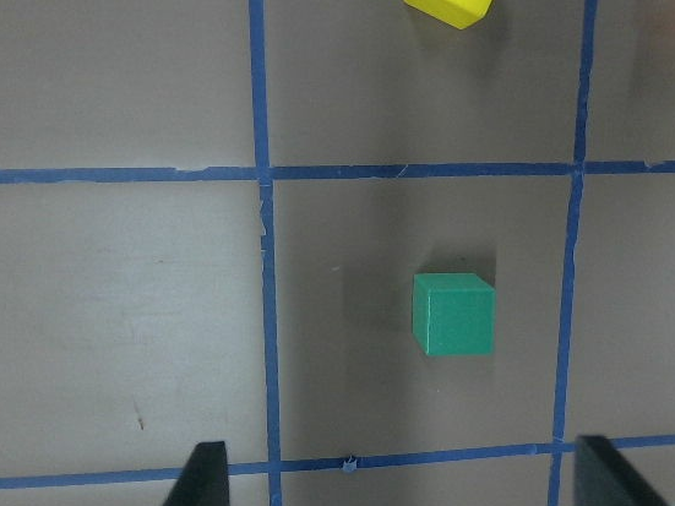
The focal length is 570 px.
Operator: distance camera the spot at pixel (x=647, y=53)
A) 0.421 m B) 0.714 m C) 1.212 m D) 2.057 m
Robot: A
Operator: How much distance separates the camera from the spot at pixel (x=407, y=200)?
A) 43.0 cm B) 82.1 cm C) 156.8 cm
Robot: A
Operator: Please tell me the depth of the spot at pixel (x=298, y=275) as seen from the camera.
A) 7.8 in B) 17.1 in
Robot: B
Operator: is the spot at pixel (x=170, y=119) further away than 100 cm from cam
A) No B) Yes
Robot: A
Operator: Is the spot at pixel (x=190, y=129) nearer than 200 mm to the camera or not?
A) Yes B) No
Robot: B
